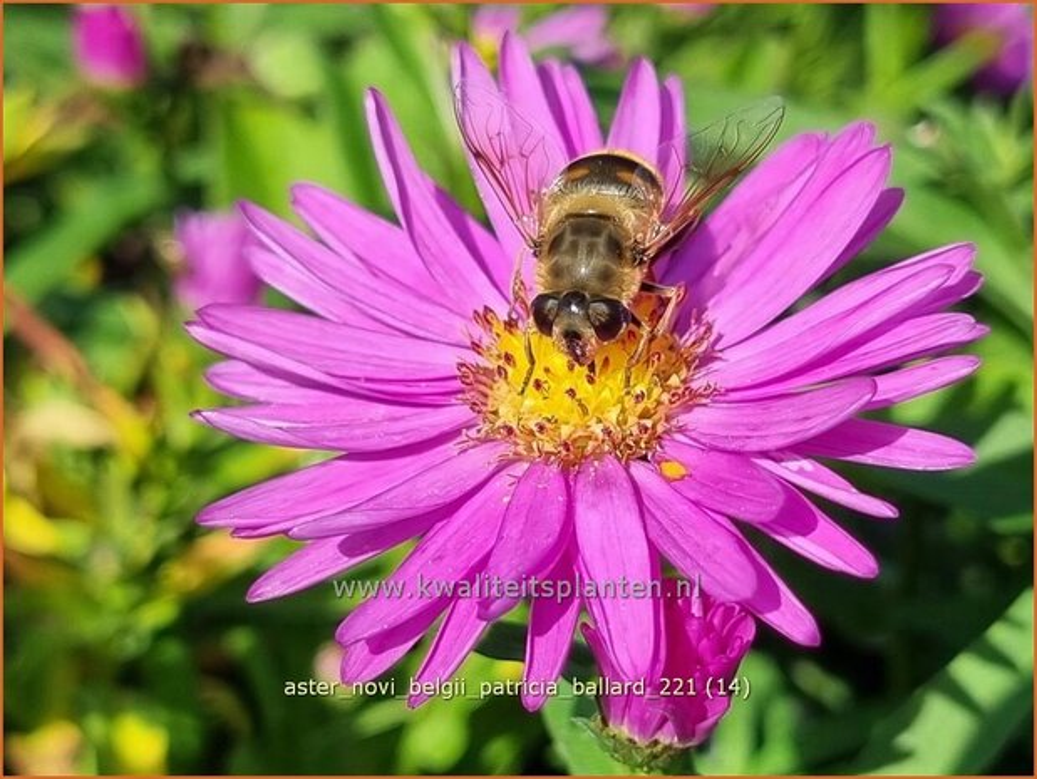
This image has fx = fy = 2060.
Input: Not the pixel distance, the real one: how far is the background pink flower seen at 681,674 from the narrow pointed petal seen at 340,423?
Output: 21 mm
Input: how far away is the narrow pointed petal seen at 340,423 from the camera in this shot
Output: 99 mm
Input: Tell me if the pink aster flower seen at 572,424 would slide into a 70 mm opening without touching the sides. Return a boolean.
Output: true
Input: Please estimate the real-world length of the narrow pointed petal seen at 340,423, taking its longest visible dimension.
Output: 13 mm
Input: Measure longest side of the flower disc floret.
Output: 12 mm
